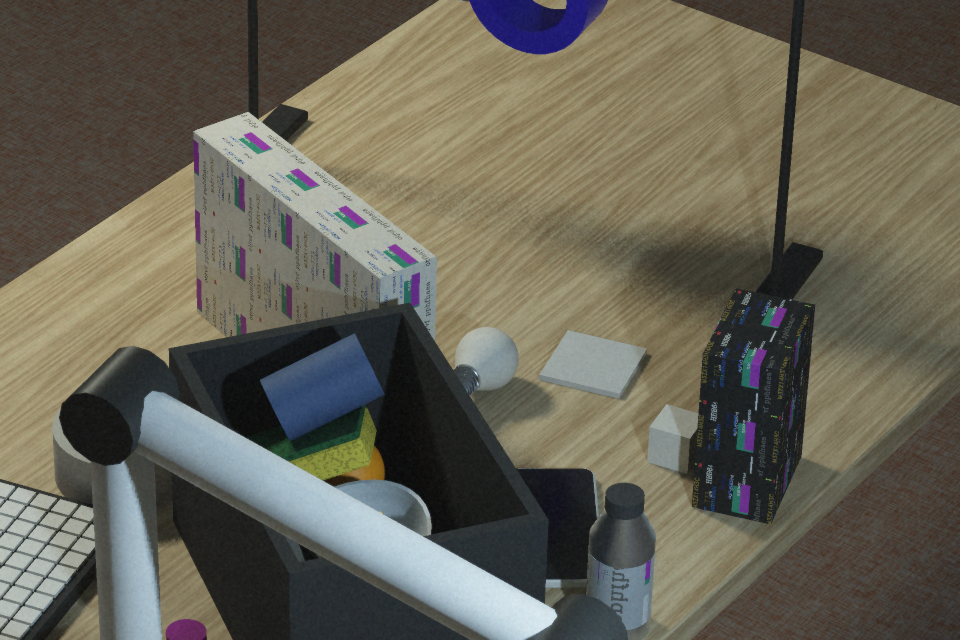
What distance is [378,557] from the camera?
2424 mm

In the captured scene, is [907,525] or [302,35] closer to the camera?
[907,525]

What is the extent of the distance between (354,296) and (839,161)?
0.655 metres

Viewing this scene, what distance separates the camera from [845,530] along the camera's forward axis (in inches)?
170.85

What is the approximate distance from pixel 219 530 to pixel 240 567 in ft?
0.174

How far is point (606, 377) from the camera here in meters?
3.190

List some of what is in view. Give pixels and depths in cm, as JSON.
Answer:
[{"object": "box", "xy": [752, 405], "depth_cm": 297.5}, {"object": "cylinder", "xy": [322, 387], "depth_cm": 288.2}]

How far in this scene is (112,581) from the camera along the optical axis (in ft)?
8.357

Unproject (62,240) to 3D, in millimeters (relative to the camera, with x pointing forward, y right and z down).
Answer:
(4803, -535, -102)

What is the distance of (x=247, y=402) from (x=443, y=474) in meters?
0.166

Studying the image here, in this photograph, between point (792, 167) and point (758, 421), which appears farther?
point (792, 167)

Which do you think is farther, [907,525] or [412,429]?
[907,525]

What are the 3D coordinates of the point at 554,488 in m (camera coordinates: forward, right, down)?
(3.054, 0.061, 0.137)

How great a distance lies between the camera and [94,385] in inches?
96.86

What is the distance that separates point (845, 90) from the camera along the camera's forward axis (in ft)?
11.827

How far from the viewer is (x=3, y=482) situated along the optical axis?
3.032 m

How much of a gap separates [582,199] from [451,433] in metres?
0.575

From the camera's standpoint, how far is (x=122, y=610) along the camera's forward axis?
8.398ft
